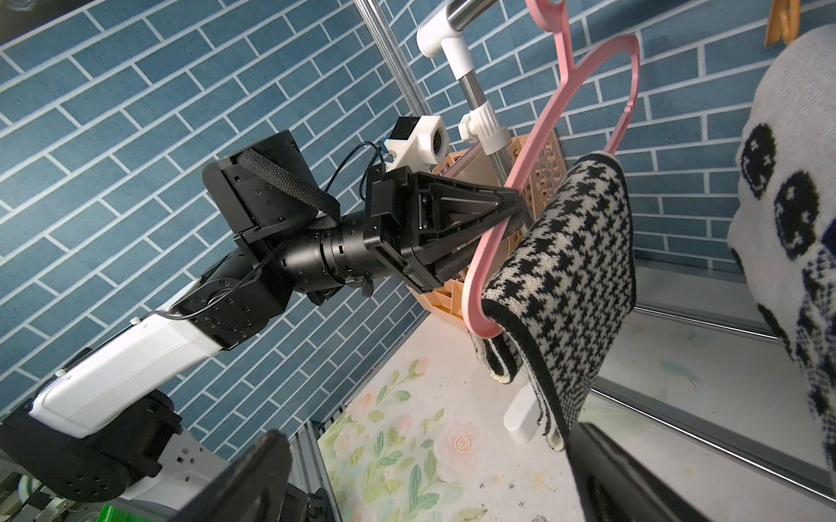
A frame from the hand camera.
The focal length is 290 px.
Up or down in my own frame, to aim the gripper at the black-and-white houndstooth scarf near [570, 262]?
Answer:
You'd move down.
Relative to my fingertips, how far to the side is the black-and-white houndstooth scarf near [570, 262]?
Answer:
0.129 m to the right, more or less.
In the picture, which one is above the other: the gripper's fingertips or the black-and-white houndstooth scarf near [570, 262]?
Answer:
The black-and-white houndstooth scarf near [570, 262] appears above the gripper's fingertips in the picture.
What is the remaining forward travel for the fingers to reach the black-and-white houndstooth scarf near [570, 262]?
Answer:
Around 0.170 m to go.
